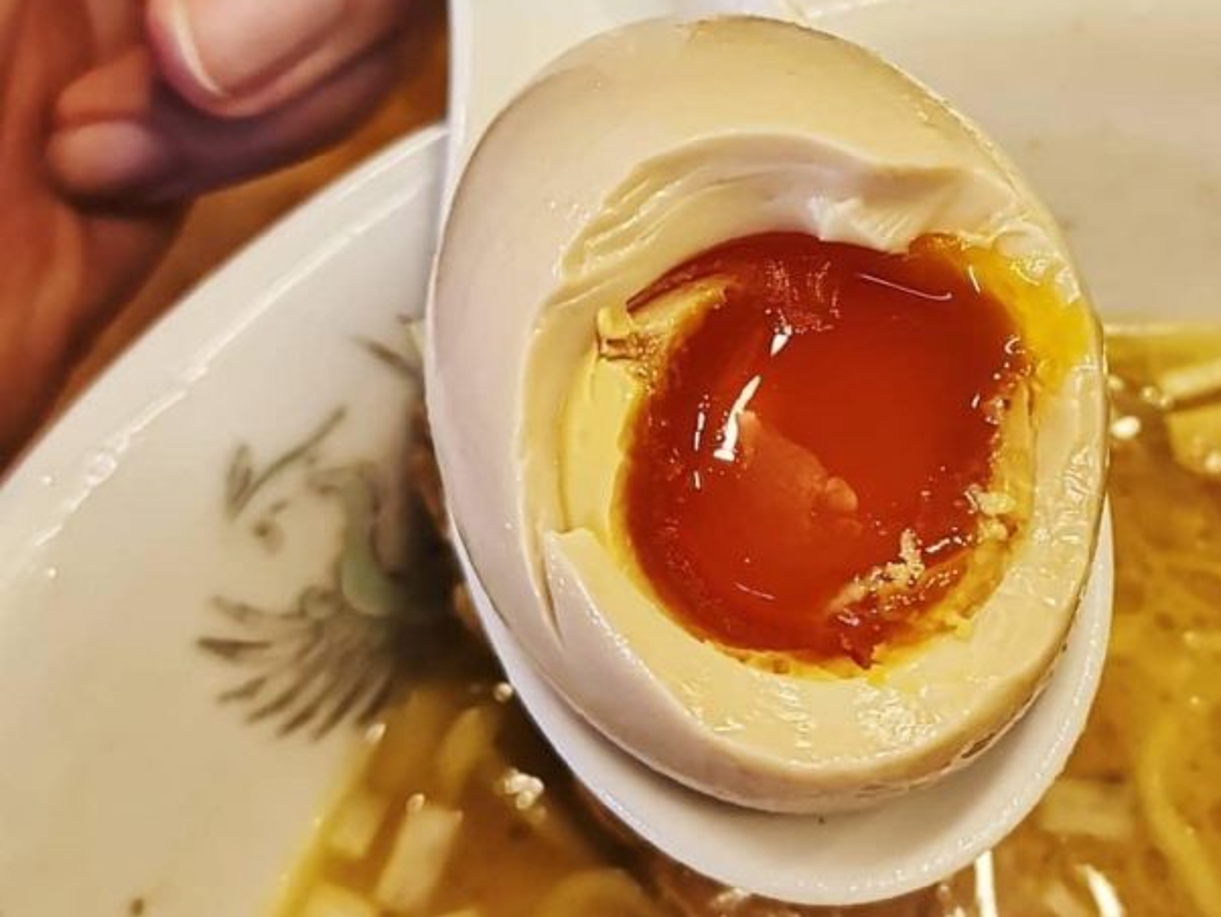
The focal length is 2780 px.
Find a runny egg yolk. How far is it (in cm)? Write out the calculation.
Position in the image: (822, 441)
Edge pixels: (729, 644), (915, 242)
Span in pixels = √((915 − 729)² + (644 − 242)²) = 443 px
Real span ≈ 3.0 cm
Distance from the camera = focal length × real span / span in pixels = 2780 × 3.0 / 443 = 18.8 cm
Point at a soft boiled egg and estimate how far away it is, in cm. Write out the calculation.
Position in the image: (769, 408)
Edge pixels: (629, 31), (903, 786)
Span in pixels = √((903 − 629)² + (786 − 31)²) = 803 px
Real span ≈ 5.4 cm
Distance from the camera = focal length × real span / span in pixels = 2780 × 5.4 / 803 = 18.7 cm
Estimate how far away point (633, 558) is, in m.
0.18
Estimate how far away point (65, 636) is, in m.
0.20
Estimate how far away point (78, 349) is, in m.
0.21
